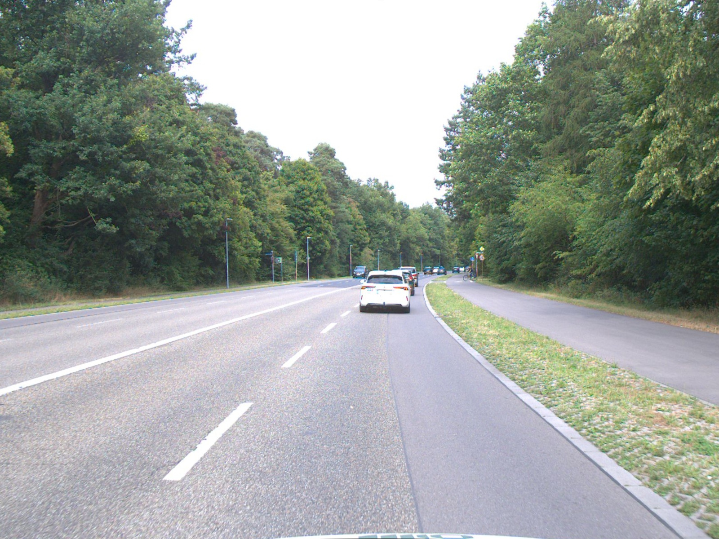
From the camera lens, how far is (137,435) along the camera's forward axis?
6462 millimetres

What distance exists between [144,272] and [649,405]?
4499cm

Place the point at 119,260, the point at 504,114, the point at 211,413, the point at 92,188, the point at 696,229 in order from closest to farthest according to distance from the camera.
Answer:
the point at 211,413, the point at 696,229, the point at 92,188, the point at 119,260, the point at 504,114

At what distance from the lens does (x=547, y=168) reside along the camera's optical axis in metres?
45.9

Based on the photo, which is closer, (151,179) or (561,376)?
(561,376)

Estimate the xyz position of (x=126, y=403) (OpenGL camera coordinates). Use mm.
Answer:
(-2557, -1406, -8051)

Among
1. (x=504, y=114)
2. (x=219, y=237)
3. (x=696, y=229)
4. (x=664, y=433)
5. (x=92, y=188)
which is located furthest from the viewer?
(x=219, y=237)

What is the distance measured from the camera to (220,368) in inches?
427

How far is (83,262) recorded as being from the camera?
128ft

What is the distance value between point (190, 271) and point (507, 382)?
48085 millimetres

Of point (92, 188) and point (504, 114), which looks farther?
point (504, 114)

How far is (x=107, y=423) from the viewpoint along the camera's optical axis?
281 inches

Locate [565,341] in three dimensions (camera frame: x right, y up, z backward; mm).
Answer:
(4313, -1433, -15071)

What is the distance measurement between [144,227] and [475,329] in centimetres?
2528

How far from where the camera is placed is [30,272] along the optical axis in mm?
33652

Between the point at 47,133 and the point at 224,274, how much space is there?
78.9ft

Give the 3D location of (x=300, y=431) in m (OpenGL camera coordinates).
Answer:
(-0.54, -1.42, -6.71)

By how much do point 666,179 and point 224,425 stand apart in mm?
13789

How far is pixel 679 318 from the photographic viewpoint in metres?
20.3

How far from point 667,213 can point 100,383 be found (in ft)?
53.7

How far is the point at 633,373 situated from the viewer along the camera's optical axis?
10.4m

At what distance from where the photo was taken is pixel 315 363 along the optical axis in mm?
11614

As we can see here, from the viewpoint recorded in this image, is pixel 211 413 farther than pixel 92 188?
No
